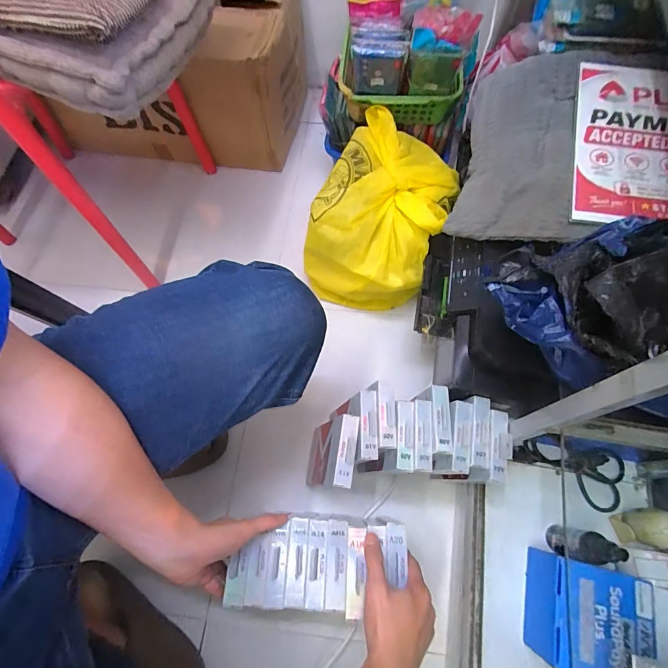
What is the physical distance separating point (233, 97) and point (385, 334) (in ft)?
2.042

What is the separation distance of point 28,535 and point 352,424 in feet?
1.231

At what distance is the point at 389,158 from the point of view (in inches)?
29.01

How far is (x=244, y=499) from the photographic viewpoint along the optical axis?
0.704 meters

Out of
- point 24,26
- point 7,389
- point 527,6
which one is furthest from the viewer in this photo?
point 527,6

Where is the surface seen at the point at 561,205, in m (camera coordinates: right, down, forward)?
(0.324, -0.183, 0.529)

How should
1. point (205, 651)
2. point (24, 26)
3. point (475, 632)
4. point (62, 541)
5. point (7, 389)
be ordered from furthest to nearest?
point (205, 651)
point (475, 632)
point (24, 26)
point (62, 541)
point (7, 389)

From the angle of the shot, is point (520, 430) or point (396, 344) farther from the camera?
point (396, 344)

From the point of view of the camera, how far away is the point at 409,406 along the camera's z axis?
569 mm

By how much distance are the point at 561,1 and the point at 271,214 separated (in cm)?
72.9

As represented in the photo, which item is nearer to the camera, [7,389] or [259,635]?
[7,389]

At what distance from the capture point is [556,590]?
50.7cm

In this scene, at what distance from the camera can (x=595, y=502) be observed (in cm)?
61.1

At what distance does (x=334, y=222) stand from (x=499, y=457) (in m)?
0.494

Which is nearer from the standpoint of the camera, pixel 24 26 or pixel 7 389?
pixel 7 389

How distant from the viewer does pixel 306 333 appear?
0.428 m

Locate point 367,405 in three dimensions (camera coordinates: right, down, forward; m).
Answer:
(0.051, 0.109, 0.569)

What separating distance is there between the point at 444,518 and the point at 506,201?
0.545 meters

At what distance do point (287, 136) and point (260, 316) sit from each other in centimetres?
79.4

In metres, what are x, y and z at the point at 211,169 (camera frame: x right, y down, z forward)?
(-0.342, -0.457, 1.033)

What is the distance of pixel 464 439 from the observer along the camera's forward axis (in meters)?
0.542

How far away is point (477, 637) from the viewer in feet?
1.757

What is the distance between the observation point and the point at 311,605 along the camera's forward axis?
459mm
